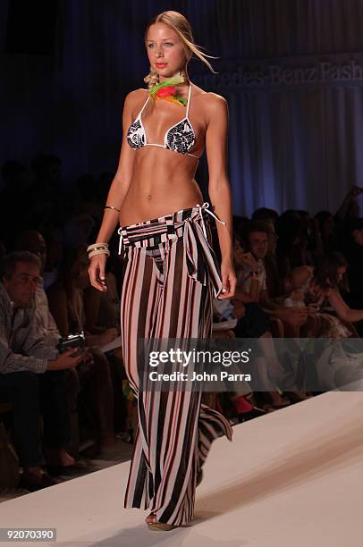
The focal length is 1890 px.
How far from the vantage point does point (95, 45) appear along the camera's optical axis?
10.6m

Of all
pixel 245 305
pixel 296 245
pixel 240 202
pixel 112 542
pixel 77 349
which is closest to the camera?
pixel 112 542

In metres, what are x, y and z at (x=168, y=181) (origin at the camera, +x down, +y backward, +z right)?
(-0.18, -3.68, -0.03)

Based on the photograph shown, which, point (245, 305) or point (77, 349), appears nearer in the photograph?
point (77, 349)

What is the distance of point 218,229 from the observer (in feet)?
12.1

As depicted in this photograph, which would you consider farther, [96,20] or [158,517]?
[96,20]

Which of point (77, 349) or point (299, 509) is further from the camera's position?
point (77, 349)

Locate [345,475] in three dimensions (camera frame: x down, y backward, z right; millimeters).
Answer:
(478, -4446, 387)

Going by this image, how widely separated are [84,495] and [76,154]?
246 inches

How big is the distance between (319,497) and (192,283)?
682 millimetres

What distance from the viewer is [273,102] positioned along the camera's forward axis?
38.7 ft

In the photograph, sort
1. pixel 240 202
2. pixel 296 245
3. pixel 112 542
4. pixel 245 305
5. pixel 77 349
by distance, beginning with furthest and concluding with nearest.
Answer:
pixel 240 202 > pixel 296 245 > pixel 245 305 > pixel 77 349 > pixel 112 542

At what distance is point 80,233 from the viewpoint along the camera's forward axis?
703 cm

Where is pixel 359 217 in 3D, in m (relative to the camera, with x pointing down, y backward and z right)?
(-0.33, -10.97, 1.04)

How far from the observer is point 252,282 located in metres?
7.77

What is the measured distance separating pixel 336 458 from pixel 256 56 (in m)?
6.86

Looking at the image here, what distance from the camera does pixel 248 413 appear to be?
6978mm

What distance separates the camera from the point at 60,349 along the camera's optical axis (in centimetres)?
552

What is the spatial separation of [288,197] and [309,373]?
3884 millimetres

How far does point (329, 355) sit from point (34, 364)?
114 inches

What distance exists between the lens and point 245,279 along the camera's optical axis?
307 inches

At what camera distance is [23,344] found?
17.8ft

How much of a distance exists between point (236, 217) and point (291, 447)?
136 inches
